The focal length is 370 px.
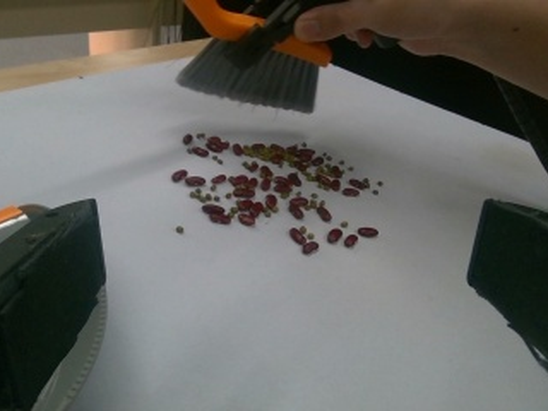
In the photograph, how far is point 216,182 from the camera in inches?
11.92

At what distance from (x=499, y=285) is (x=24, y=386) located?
9.6 centimetres

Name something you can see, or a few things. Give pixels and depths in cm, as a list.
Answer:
- brush (252,69): 33.5 cm
- beans (273,184): 32.3 cm

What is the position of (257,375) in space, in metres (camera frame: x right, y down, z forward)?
(-0.008, 0.085, 0.185)

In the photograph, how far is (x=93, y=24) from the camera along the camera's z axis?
4.935 ft

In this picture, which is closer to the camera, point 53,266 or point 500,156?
point 53,266

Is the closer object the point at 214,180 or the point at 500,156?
the point at 214,180

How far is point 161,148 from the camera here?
0.326m

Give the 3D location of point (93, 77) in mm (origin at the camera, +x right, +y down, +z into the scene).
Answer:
(-205, -145, 406)

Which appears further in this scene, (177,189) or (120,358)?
(177,189)

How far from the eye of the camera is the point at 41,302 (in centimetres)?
6.2

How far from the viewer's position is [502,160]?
1.568 ft

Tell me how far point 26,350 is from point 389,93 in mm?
607

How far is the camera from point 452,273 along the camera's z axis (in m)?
0.283

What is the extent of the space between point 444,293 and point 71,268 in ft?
0.834

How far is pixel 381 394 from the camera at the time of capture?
0.635 ft

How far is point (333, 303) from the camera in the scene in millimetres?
234

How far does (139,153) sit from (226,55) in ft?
0.370
